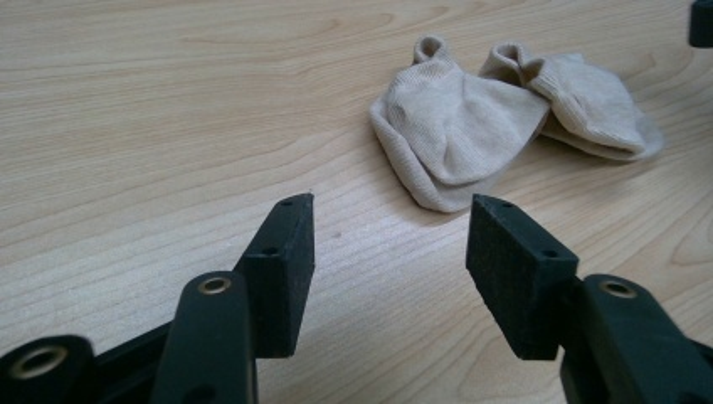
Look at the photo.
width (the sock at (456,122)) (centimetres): 6.7
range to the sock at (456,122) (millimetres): 172
